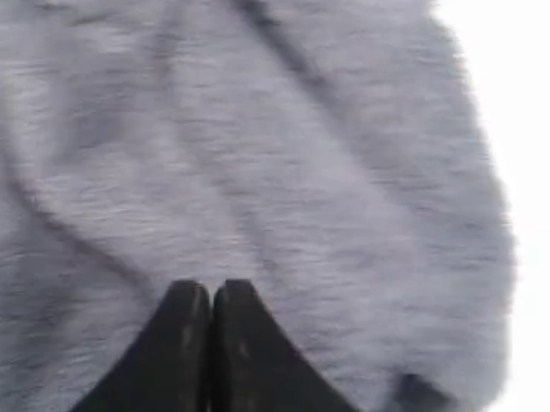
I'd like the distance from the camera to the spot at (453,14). 223 mm
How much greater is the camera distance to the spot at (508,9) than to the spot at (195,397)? 142 mm
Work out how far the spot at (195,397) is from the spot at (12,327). 95 mm
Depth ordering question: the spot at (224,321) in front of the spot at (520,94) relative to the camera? Yes
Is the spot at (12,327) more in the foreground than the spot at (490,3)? Yes
